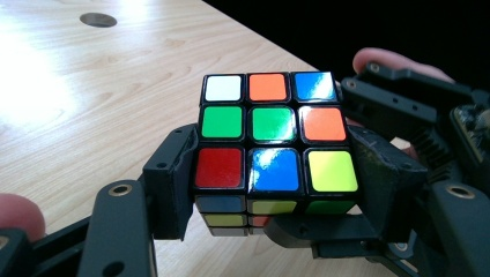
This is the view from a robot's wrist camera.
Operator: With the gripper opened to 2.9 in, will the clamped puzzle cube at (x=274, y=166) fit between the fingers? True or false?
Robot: true
